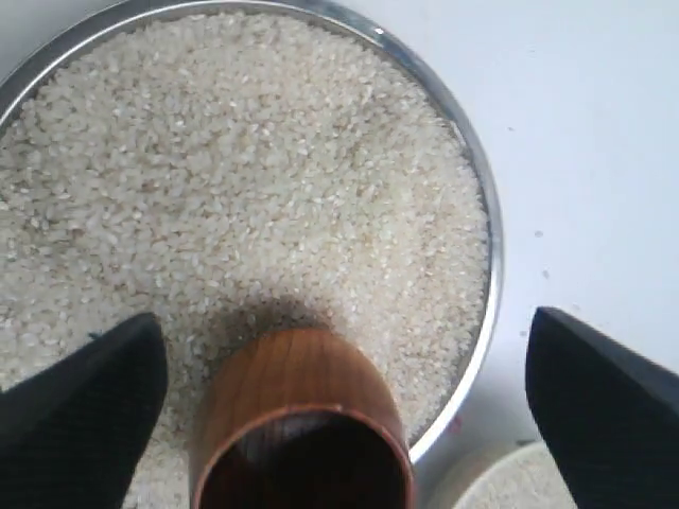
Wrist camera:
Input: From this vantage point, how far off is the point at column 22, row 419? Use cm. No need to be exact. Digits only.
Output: 7
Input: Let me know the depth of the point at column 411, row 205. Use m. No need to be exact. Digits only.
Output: 0.24
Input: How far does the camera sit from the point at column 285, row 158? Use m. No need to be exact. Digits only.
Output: 0.23
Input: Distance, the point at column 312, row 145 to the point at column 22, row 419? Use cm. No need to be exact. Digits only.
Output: 18
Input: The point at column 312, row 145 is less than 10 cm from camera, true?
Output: no
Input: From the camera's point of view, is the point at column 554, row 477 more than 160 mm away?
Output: yes
